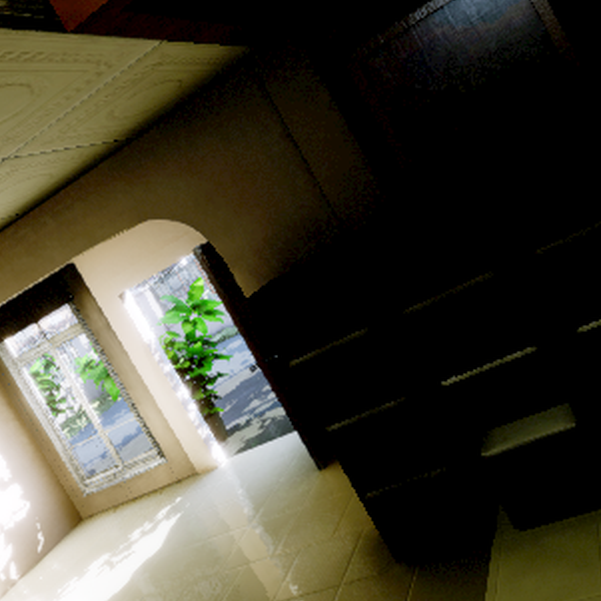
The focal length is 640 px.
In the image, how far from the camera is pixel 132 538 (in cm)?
659

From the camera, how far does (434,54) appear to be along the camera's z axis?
2.94 meters

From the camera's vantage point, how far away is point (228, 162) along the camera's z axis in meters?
3.61

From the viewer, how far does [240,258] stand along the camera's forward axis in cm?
380

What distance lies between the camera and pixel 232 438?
788 centimetres

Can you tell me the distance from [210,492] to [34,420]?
270 centimetres

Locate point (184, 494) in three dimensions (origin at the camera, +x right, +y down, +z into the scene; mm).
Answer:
(-1141, 1913, 6944)

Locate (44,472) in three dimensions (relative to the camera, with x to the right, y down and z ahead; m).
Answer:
(-2.93, 1.92, 8.06)

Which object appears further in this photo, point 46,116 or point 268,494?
point 268,494

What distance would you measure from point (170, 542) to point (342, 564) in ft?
7.88

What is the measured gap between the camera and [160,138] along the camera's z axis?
3724mm

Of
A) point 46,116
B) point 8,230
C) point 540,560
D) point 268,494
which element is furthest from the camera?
point 268,494

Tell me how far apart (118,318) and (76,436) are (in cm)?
1188

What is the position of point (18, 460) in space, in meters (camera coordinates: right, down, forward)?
(-3.15, 1.74, 7.86)

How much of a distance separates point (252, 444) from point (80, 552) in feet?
6.51

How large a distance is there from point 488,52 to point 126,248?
15.3ft

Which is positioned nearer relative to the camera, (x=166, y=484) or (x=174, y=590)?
(x=174, y=590)

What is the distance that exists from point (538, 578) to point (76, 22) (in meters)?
2.92

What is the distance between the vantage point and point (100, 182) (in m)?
3.98

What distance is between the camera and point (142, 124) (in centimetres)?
360

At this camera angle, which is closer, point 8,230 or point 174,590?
point 8,230

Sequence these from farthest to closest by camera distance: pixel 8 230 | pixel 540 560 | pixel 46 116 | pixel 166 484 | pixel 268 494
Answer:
pixel 166 484 → pixel 268 494 → pixel 8 230 → pixel 540 560 → pixel 46 116

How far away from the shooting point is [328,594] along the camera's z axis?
3.81m
